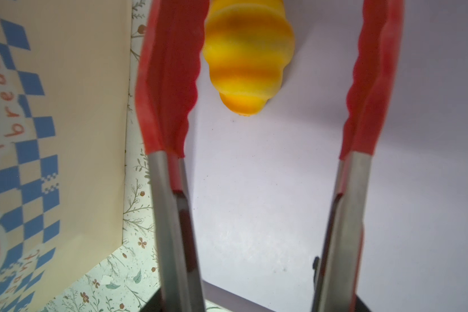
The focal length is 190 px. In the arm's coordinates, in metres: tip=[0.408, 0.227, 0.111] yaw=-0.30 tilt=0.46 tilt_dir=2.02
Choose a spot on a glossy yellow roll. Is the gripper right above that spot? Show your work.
Glossy yellow roll: pixel (249, 47)
Where the gripper would land: (283, 205)
Gap right in the image ≈ -0.018 m
Gap up in the image ≈ 0.116 m
Image right, in the arm's axes = (cos(yaw), sin(yaw)) = (cos(-0.30), sin(-0.30)) = (0.955, -0.296)
Image up, in the arm's axes = (-sin(yaw), cos(yaw)) = (0.296, 0.955)
Move = gap right × image right + gap up × image up = -0.018 × (0.955, -0.296) + 0.116 × (0.296, 0.955) = (0.017, 0.116) m
Goal = tip + move = (0.408, 0.227) + (0.017, 0.116) = (0.425, 0.343) m
Distance to move = √(0.017² + 0.116²) = 0.117 m
Lined up (within 0.02 m)? 0.117 ≥ 0.02, so no
